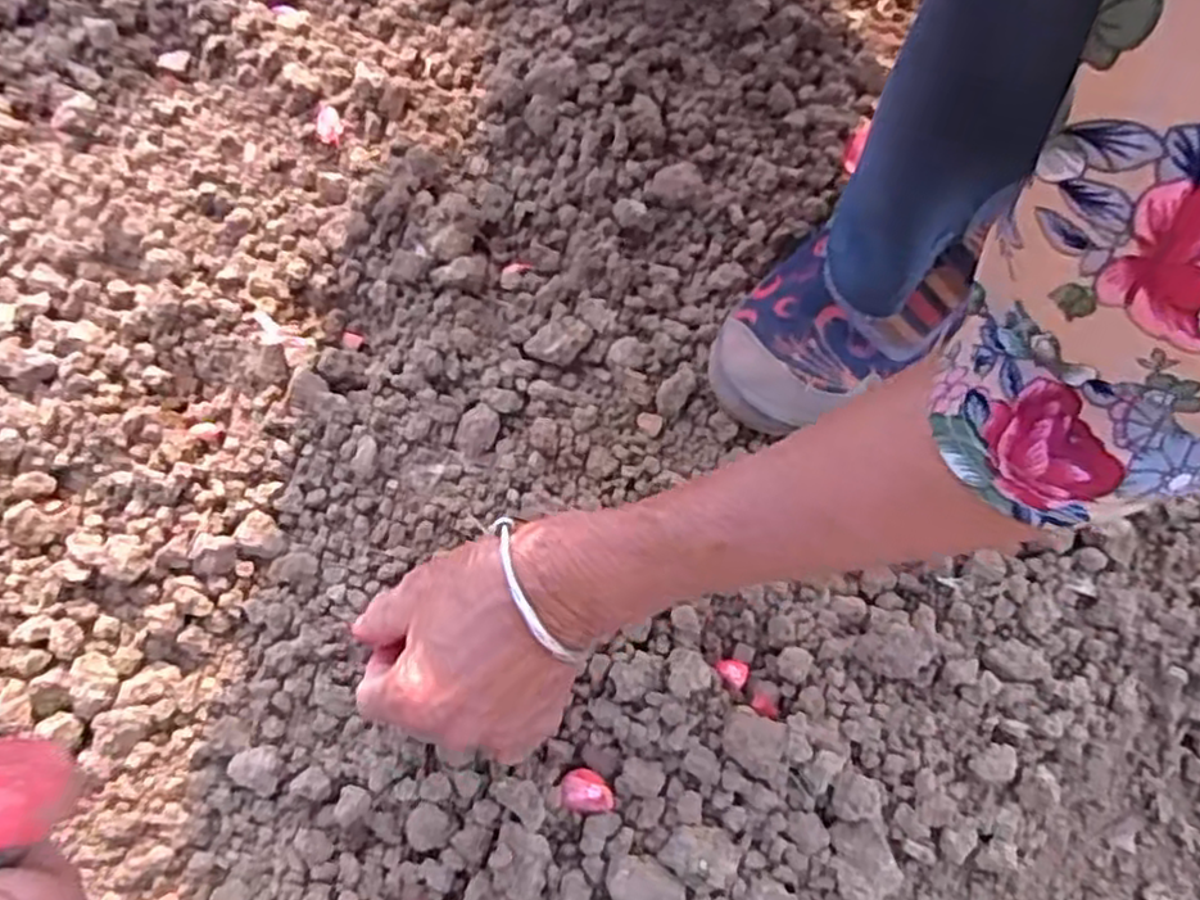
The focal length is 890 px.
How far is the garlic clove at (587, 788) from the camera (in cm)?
42.5
